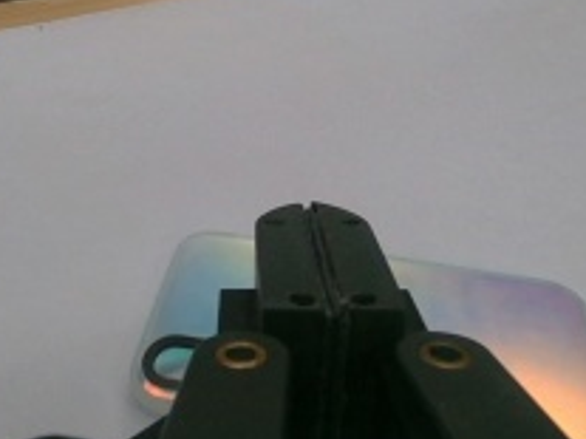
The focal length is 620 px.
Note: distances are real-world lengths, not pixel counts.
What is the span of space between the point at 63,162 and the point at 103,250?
64 millimetres

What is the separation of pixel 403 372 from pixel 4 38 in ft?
1.233

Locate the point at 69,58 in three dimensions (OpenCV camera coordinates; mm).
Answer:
(-132, -95, 351)

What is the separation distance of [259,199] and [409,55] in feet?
0.538

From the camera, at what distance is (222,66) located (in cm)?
35.2

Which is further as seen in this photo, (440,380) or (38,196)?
(38,196)

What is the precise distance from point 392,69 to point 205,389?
0.318 metres

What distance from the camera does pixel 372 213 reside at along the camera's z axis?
263 millimetres

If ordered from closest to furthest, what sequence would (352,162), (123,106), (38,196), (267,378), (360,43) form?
(267,378) → (38,196) → (352,162) → (123,106) → (360,43)

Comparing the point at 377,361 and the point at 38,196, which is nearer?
the point at 377,361

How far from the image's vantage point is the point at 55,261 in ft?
0.757

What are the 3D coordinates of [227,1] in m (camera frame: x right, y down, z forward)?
(-0.046, -0.151, 0.423)

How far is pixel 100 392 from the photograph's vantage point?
0.623 ft

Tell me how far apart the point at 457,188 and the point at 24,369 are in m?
0.192

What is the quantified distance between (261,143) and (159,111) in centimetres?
5.9

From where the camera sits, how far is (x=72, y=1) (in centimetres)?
45.6

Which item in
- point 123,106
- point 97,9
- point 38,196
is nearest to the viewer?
point 38,196

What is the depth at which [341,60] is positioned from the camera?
364 mm

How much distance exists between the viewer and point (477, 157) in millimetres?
297

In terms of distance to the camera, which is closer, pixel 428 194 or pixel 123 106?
pixel 428 194

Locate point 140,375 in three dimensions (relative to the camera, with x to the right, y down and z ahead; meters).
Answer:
(-0.050, 0.050, 0.195)

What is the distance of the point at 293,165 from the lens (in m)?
0.285

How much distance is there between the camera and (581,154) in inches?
11.97
